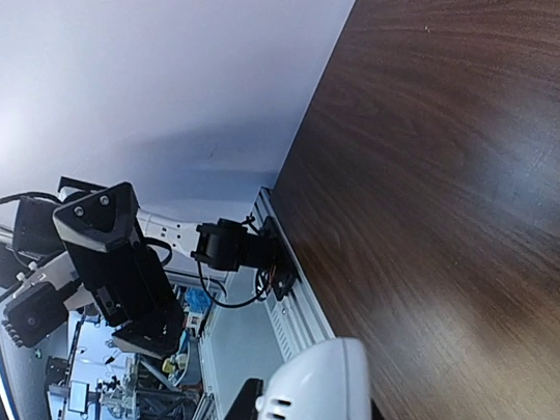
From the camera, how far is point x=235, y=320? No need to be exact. 79cm
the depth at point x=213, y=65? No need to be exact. 67cm
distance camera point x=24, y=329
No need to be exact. 21cm
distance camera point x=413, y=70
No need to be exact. 41cm
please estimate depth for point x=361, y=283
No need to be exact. 42cm
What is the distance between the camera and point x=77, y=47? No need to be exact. 58cm
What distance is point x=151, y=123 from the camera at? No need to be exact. 70cm
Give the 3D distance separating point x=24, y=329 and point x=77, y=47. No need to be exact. 60cm
